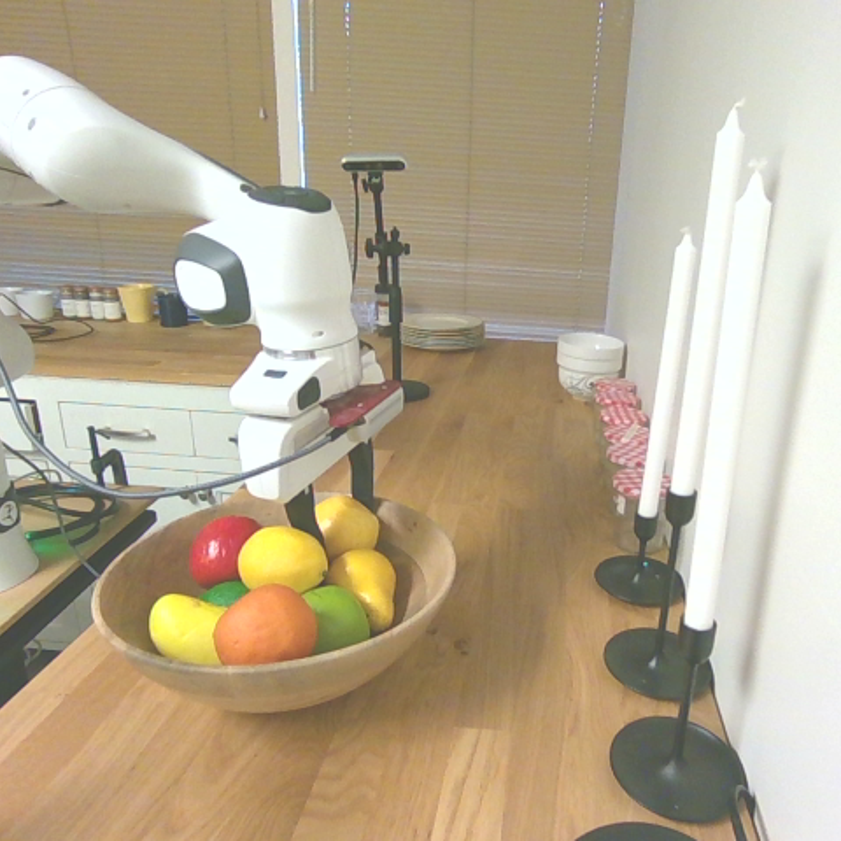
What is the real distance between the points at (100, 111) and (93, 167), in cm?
5.9
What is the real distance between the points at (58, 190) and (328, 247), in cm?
32.9
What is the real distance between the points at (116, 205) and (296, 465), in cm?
35.7
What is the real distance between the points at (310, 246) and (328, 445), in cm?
18.8
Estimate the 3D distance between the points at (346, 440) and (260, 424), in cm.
11.1
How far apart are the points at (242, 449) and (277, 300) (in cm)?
13.0
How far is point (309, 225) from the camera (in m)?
0.563
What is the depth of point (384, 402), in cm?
73.6
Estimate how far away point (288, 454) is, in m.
0.597
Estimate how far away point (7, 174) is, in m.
0.763
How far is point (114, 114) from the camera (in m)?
0.691
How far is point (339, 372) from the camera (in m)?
0.614
